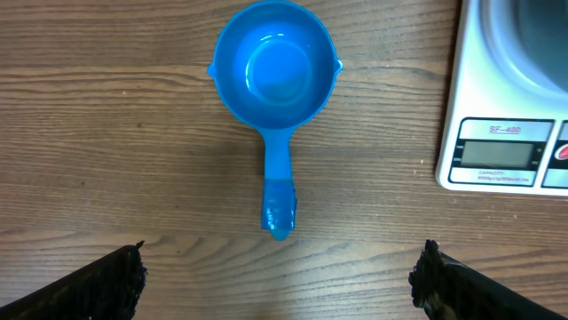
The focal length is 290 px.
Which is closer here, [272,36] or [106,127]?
[272,36]

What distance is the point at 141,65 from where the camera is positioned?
25.3cm

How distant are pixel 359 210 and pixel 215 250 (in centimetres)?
14.6

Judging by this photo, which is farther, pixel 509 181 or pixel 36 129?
pixel 36 129

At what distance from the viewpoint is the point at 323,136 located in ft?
0.829

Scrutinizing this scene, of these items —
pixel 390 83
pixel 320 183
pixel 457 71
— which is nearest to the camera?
pixel 457 71

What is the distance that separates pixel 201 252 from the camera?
0.941ft

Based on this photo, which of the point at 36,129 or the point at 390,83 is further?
the point at 36,129

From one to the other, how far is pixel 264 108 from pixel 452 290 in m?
0.195

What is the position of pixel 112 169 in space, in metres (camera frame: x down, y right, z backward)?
(0.008, -0.167, -0.276)

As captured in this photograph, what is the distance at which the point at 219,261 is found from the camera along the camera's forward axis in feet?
0.943

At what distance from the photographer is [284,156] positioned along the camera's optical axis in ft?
0.687

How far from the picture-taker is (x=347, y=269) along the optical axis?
27.7 cm

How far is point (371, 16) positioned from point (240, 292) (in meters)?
0.282

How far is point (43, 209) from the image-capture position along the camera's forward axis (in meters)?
0.292

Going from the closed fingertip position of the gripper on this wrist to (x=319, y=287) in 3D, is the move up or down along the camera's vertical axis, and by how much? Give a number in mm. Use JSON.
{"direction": "down", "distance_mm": 91}

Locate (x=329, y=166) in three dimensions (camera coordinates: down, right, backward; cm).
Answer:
(0.5, 4.0, -25.8)

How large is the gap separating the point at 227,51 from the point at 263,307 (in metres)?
0.245

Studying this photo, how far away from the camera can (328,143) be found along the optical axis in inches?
9.99

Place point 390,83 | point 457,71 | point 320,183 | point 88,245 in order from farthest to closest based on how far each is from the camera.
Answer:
point 88,245 → point 320,183 → point 390,83 → point 457,71

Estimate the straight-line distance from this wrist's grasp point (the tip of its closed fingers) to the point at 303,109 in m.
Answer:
0.157

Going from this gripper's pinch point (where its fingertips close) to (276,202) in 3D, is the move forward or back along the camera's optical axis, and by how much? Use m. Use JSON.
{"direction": "forward", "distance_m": 0.120}

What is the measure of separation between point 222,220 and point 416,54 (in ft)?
0.740

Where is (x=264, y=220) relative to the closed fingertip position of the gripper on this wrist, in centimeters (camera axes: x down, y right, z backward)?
(1.1, -1.4, -12.4)

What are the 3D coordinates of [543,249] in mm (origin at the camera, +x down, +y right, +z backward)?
(80, 233, -257)

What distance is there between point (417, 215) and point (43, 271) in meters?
0.390

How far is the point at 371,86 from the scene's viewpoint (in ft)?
0.791
